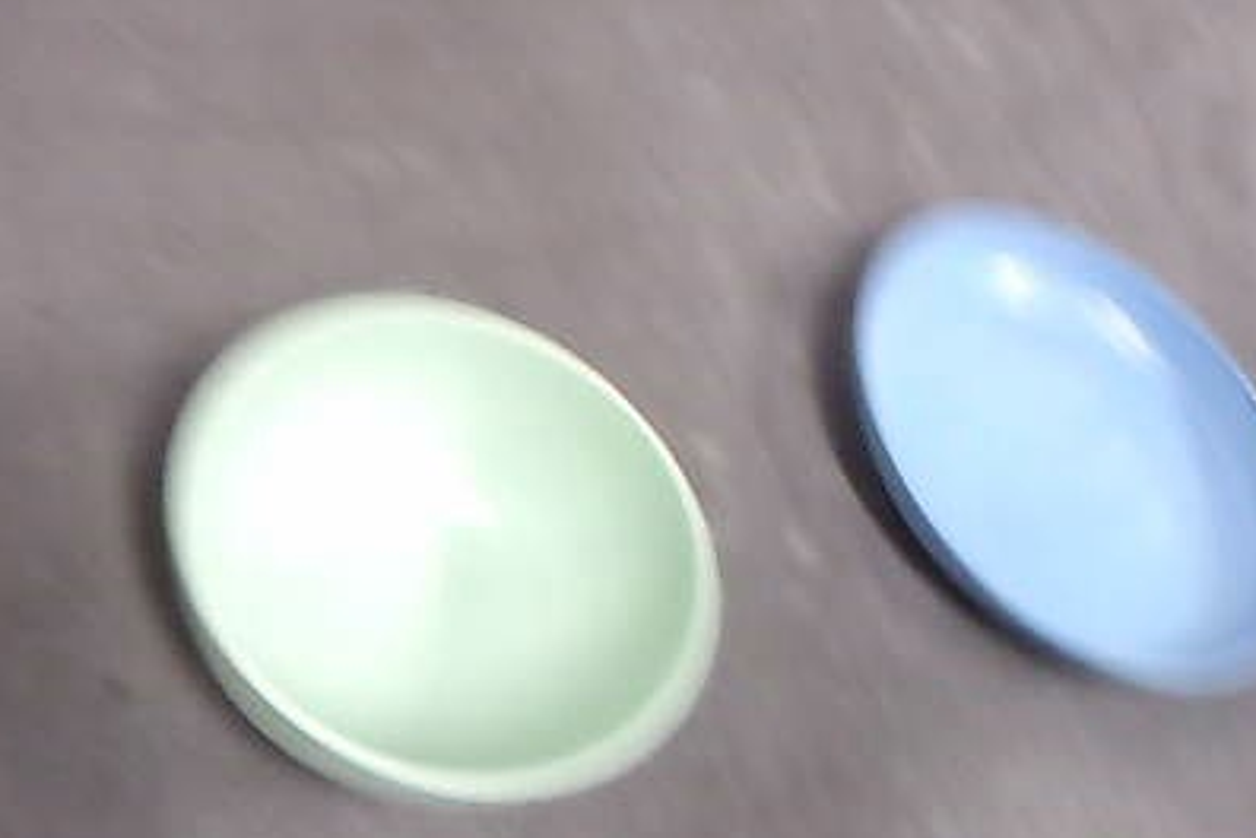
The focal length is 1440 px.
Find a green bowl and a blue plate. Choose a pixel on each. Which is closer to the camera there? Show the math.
Green bowl: at (445, 563), depth ~ 40.1 cm
Blue plate: at (1079, 452), depth ~ 55.1 cm
Compare the depths: 40.1 < 55.1
Closer: green bowl
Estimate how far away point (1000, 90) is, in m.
0.654
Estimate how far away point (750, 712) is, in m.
0.429
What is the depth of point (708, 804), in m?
0.408
